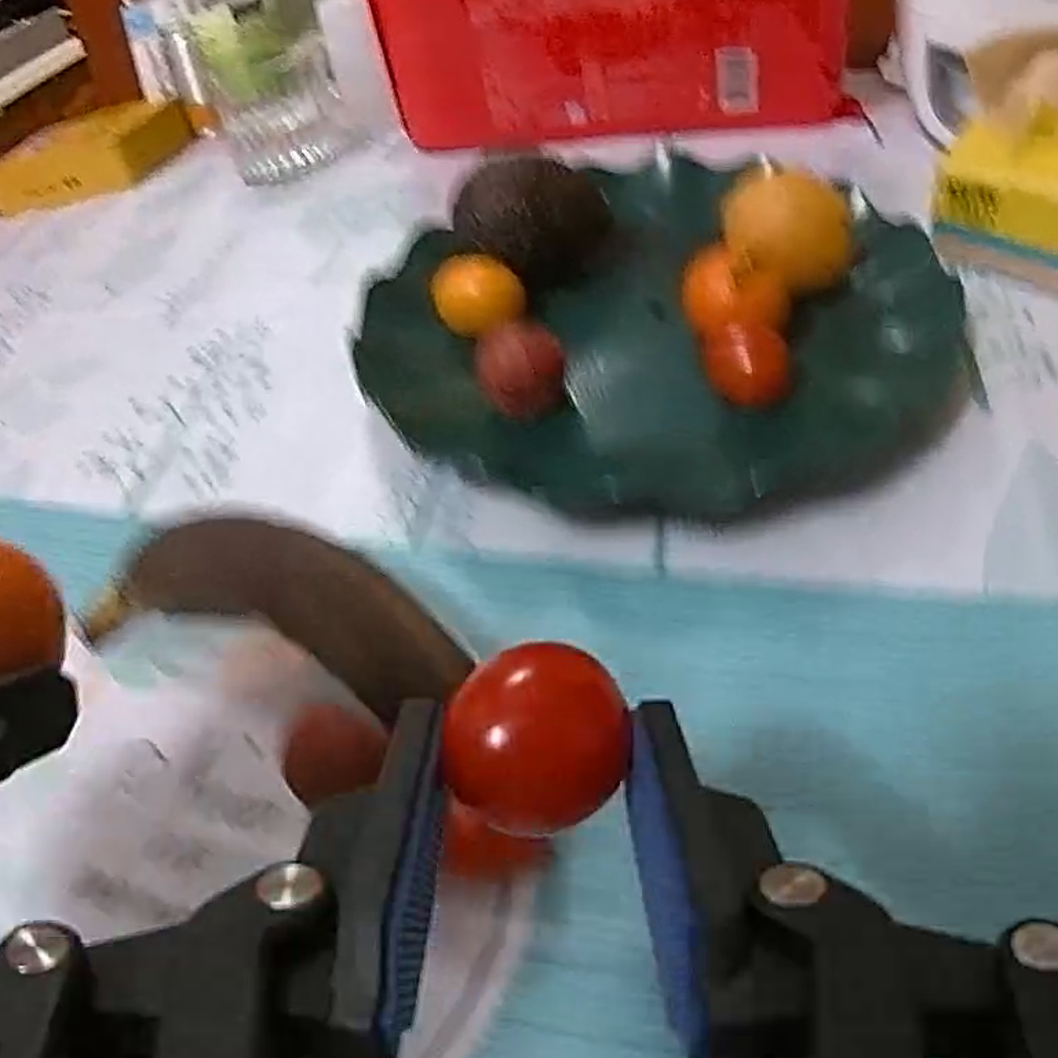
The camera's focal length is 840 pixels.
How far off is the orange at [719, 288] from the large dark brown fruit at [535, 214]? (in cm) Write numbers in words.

nine centimetres

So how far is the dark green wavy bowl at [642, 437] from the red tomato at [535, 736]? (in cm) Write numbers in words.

nineteen centimetres

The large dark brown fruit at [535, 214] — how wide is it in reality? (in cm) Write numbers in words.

six centimetres

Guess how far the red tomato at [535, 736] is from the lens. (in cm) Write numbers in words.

eleven centimetres

